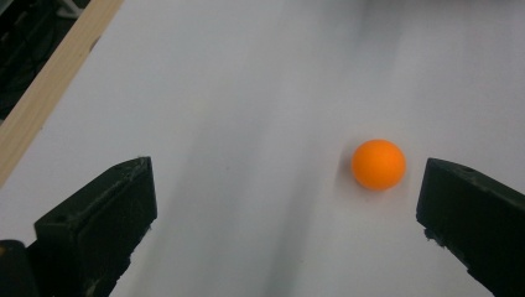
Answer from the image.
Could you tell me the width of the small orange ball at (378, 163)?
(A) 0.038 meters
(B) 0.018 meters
(A)

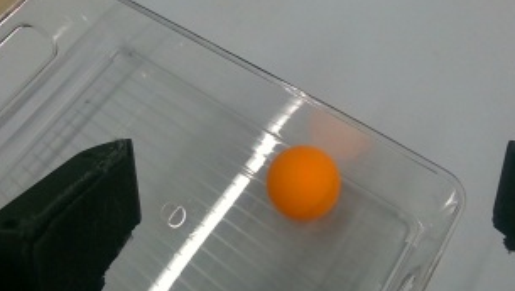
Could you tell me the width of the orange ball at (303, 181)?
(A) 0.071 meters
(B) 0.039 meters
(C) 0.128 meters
(B)

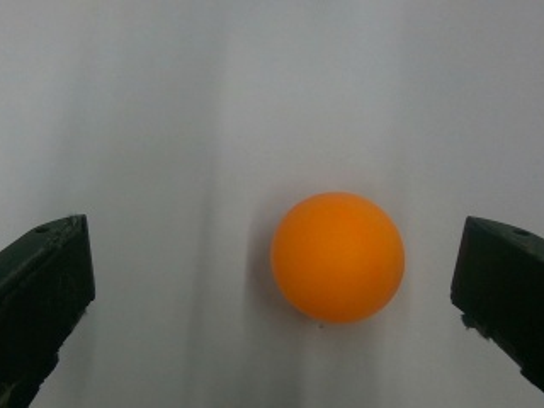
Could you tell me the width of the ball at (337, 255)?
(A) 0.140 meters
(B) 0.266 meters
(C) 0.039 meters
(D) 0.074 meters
(C)

